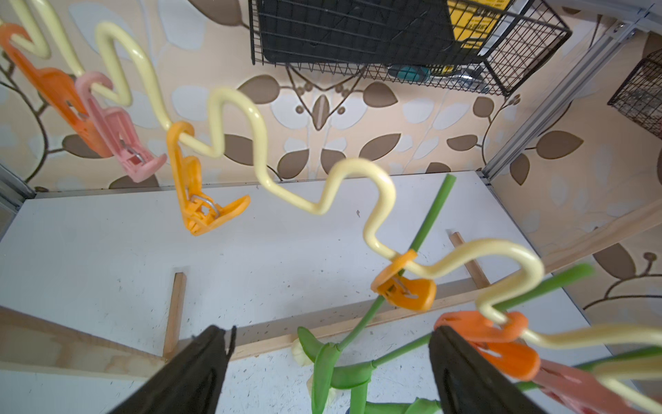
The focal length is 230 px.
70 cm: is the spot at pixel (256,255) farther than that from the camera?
No.
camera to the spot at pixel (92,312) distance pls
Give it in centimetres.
36.5
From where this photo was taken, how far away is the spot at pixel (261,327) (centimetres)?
39.1
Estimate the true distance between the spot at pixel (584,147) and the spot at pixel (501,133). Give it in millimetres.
173
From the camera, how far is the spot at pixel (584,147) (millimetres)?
556
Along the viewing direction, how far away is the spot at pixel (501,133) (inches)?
25.8
